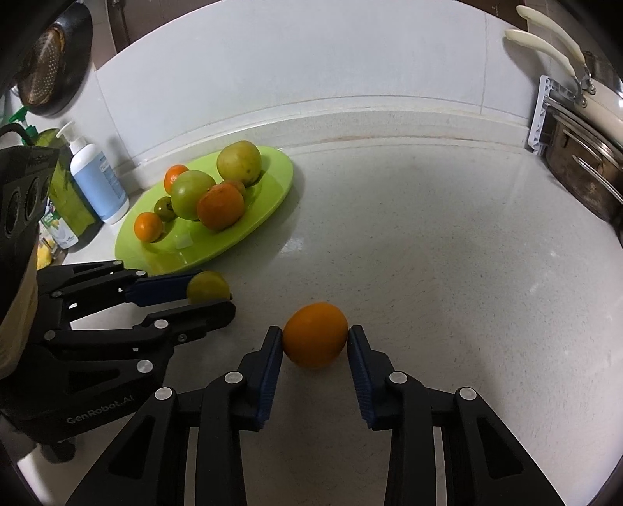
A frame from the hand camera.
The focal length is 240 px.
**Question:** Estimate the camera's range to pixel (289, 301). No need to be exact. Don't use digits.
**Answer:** One hundred fifty-seven millimetres.

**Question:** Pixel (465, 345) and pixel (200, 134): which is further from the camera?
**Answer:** Pixel (200, 134).

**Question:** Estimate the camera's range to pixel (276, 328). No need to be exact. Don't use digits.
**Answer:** One hundred sixteen millimetres.

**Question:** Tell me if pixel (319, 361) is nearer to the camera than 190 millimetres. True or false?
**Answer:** True.

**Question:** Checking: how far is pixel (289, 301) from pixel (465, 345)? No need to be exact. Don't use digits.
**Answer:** One hundred seventeen millimetres.

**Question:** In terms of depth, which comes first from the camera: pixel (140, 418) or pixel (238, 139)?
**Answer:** Pixel (140, 418).

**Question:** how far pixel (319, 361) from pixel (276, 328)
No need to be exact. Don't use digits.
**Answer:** Twenty-seven millimetres.

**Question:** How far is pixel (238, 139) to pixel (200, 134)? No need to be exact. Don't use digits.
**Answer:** Sixty-three millimetres.

